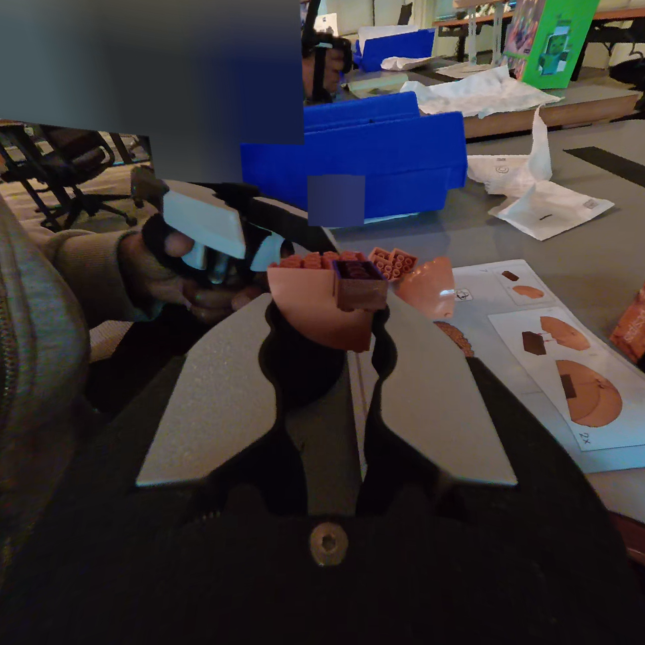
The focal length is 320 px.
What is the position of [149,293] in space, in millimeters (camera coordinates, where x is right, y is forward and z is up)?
(-139, 264, 24)

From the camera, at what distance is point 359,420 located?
199mm

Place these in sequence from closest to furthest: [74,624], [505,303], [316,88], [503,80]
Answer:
[74,624]
[505,303]
[503,80]
[316,88]

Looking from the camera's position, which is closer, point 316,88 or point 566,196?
point 566,196

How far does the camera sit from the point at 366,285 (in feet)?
0.332

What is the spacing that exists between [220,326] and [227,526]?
6.4 centimetres

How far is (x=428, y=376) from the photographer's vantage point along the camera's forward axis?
0.276 feet

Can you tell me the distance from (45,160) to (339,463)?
105.97 inches

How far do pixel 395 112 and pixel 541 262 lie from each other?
1.098 ft

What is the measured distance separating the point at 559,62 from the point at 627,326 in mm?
695

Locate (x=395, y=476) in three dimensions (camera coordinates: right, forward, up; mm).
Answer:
(17, 75, -36)

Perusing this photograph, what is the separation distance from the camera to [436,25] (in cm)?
367.1

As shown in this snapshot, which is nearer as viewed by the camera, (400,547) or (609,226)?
(400,547)

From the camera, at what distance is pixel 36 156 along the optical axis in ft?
6.479

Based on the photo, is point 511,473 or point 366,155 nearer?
point 511,473

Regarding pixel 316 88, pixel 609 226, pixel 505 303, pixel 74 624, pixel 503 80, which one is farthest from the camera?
pixel 316 88

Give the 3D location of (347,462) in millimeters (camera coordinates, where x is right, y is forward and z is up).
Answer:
(15, 185, -81)

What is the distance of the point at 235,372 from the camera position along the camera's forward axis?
0.285 ft

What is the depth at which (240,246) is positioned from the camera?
0.133 metres

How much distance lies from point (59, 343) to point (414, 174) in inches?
13.68

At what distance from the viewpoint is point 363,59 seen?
4.140 feet

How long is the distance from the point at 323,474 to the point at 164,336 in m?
0.174

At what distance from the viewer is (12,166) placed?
1989 millimetres
